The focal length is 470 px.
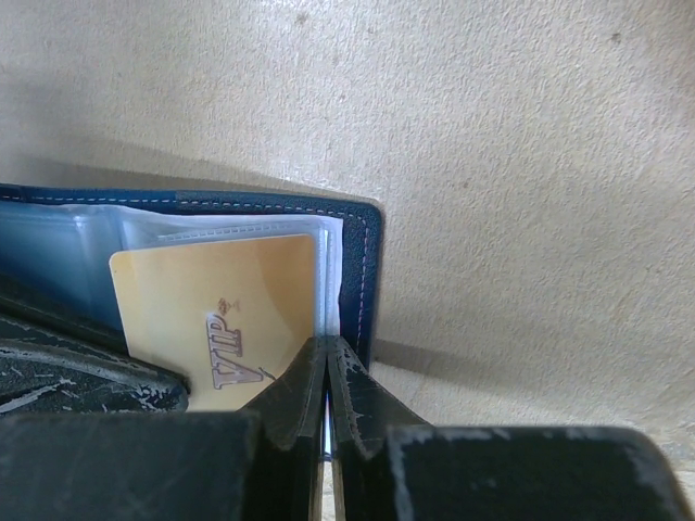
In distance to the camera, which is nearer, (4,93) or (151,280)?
(151,280)

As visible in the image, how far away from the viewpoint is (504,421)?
14.5cm

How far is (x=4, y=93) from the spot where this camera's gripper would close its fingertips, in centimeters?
13.9

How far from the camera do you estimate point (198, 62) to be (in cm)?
12.7

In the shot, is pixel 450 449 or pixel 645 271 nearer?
pixel 450 449

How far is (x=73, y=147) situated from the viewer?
15.5 cm

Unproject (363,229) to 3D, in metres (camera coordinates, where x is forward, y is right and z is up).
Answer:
(0.132, 0.004, 0.009)

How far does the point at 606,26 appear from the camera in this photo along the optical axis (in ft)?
0.31

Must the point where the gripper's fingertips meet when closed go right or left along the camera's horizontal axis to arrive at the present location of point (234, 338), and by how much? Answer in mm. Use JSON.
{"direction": "left", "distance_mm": 28}

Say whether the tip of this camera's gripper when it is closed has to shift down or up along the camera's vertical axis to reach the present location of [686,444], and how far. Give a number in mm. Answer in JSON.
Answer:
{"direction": "down", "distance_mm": 22}

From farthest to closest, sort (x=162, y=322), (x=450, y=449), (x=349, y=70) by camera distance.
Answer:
(x=162, y=322) > (x=349, y=70) > (x=450, y=449)

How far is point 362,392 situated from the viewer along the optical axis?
0.09m

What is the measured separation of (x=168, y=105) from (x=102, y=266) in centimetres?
5.0

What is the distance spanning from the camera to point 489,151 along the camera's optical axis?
0.369 ft

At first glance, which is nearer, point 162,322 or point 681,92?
point 681,92

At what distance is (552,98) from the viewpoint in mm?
103

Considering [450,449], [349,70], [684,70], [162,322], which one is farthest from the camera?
[162,322]

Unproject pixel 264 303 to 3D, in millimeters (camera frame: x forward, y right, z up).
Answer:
(139, -25, -13)

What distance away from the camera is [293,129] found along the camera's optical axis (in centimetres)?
12.6

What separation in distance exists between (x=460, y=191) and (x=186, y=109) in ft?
0.27

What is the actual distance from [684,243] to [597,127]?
0.109ft

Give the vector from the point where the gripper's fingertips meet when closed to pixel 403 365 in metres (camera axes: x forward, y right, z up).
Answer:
(0.001, 0.024, -0.005)

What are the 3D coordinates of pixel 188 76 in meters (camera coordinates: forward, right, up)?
(0.130, -0.044, 0.051)

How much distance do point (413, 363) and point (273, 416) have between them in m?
0.07

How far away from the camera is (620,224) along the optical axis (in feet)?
0.36

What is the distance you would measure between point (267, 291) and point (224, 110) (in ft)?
0.17

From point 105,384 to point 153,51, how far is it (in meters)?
0.09
